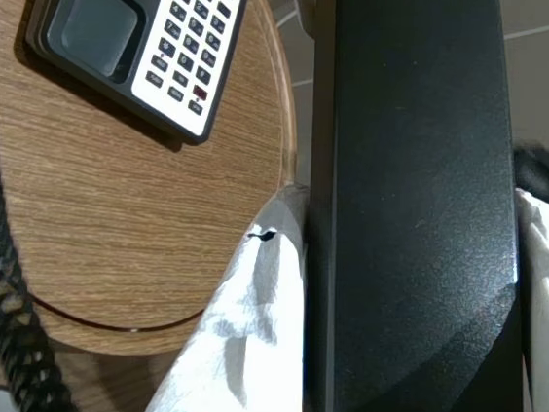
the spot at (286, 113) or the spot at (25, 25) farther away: The spot at (286, 113)
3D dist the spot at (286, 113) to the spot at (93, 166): 25 cm
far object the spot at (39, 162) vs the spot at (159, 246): The spot at (159, 246)
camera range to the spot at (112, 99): 49 cm
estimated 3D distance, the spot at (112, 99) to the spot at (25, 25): 8 cm
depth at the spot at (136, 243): 52 cm
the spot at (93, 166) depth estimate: 49 cm
